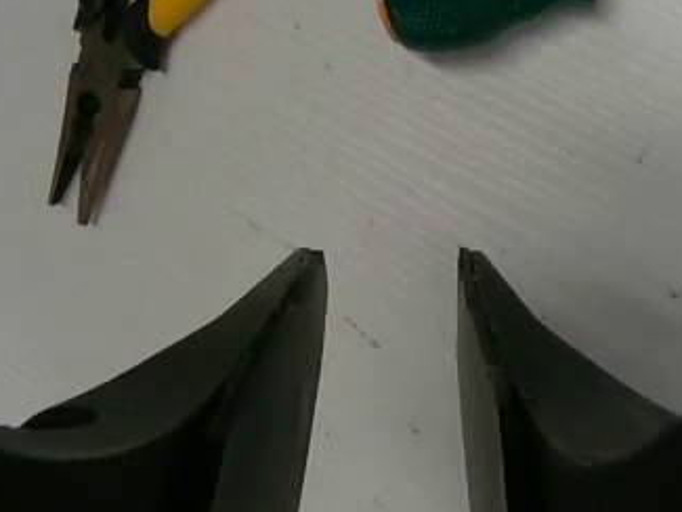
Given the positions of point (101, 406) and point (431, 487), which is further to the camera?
point (431, 487)

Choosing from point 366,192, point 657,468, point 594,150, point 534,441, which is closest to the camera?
point 657,468

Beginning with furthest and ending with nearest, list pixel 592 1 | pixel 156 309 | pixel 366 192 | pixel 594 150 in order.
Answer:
pixel 156 309
pixel 366 192
pixel 594 150
pixel 592 1

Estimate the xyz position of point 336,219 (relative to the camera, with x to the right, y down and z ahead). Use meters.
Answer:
(-0.001, -0.013, 0.275)

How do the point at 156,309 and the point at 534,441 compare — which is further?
the point at 156,309

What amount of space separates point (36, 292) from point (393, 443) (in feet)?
0.51

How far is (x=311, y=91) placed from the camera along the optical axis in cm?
26.8

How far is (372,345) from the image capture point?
0.28 metres

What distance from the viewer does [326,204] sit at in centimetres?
27.6

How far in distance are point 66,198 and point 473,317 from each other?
247mm

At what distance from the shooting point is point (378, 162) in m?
0.26

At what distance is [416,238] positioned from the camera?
0.868 ft

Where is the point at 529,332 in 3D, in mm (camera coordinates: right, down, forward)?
(24, 10, 104)

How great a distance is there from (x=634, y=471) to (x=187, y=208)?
0.882 ft

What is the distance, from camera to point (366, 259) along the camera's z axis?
0.900 ft

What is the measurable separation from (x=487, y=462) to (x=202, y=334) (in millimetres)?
38

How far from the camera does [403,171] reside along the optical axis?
261mm

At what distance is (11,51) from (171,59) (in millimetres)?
73

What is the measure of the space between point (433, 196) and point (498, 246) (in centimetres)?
2.6

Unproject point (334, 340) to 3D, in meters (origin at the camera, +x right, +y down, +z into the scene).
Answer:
(-0.001, 0.029, 0.287)

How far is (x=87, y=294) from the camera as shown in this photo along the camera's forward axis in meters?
0.33

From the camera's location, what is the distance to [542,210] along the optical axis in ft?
0.80

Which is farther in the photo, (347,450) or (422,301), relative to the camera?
(347,450)
